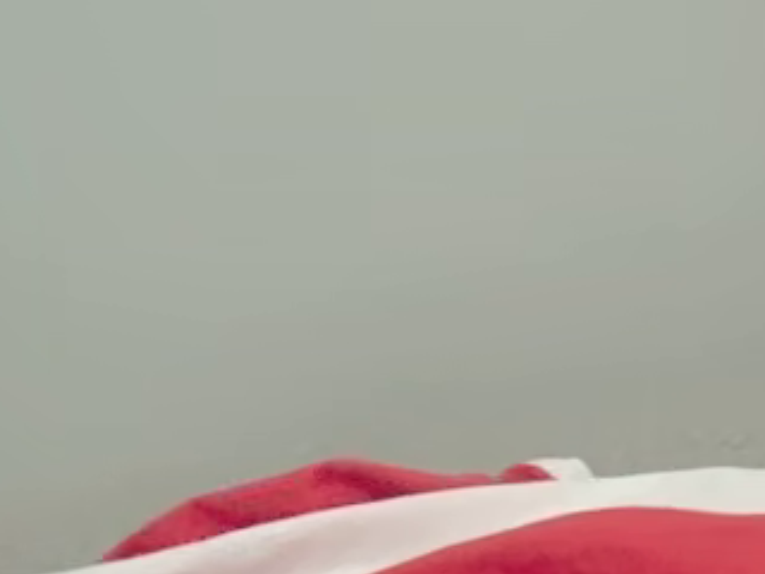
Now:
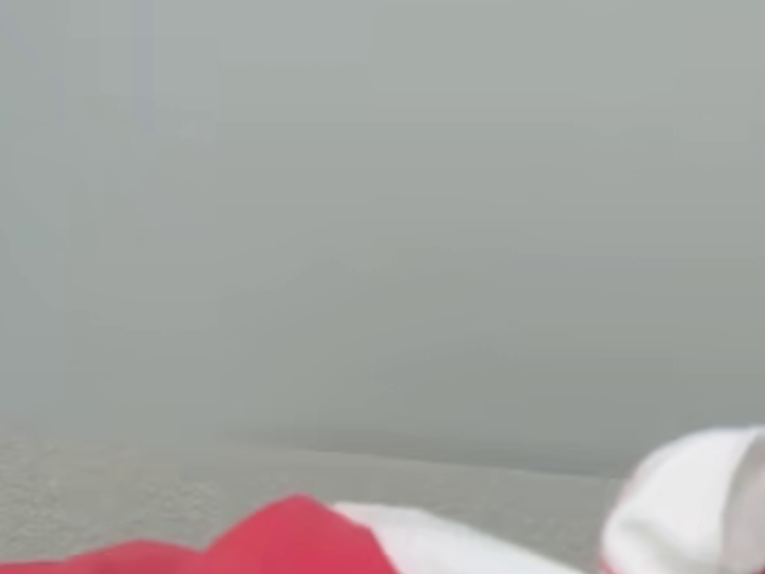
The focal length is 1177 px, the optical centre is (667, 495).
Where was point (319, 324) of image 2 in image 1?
[252, 462]
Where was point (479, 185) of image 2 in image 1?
[398, 295]
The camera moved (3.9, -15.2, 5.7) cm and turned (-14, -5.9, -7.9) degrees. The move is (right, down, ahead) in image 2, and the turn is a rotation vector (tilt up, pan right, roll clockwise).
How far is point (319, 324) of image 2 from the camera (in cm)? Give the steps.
Same point in image 1: (252, 462)
Lens distortion: small
Without the rotation = (252, 462) rotated by (14, 5.9, 7.9) degrees = (398, 122)
Disparity in y = 122 - 324 = -202 px
Pixels from centre = 122 - 495 = -373 px
Depth = (focal length * move down - pixels from centre * move ahead) / disparity = (1177 * (-15.2) - (-373) * 5.7) / (-202) = (-17890.4 - (-2126.1)) / (-202) = -15764.3 / (-202) = 78.0 cm
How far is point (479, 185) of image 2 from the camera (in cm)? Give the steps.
Same point in image 1: (398, 295)
Lens distortion: small
Without the rotation = (398, 295) rotated by (14, 5.9, 7.9) degrees = (560, -43)
Disparity in y = -43 - 185 = -228 px
Pixels from centre = -43 - 495 = -538 px
Depth = (focal length * move down - pixels from centre * move ahead) / disparity = (1177 * (-15.2) - (-538) * 5.7) / (-228) = (-17890.4 - (-3066.6)) / (-228) = -14823.8 / (-228) = 65.0 cm
